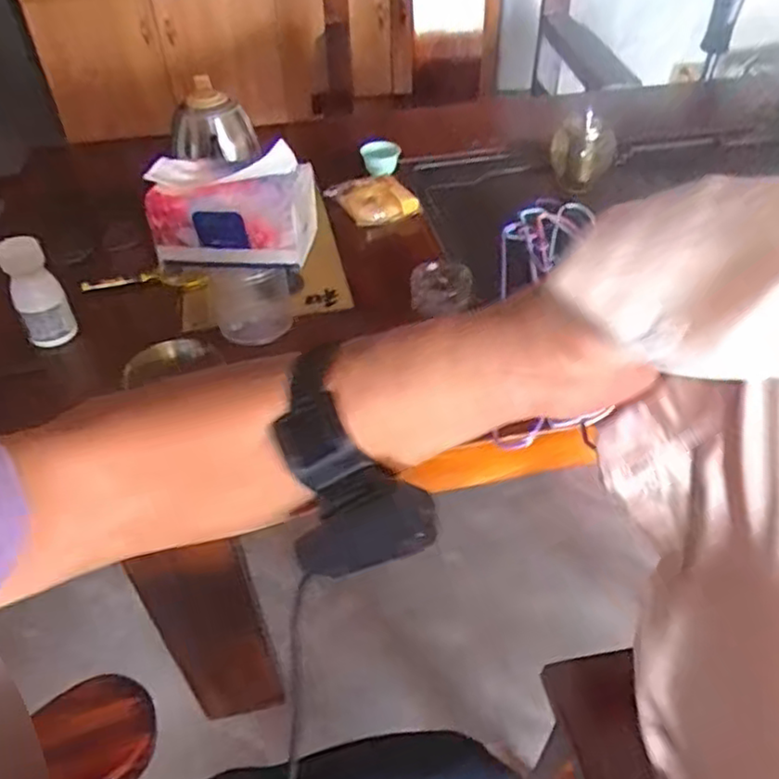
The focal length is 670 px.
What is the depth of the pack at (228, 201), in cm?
65.3
